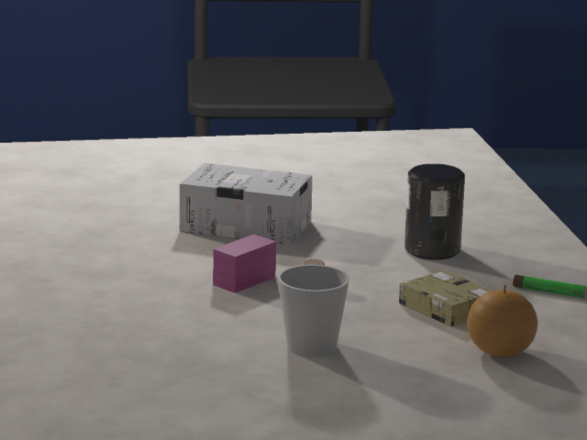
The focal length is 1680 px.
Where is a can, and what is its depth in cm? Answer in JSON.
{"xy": [434, 211], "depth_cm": 214.4}
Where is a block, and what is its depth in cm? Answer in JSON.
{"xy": [244, 263], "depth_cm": 204.9}
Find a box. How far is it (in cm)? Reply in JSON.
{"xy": [245, 203], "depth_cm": 220.9}
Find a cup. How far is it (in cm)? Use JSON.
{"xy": [313, 307], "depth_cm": 184.6}
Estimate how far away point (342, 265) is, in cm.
214.5
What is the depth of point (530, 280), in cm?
207.2
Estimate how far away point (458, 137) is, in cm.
269.3
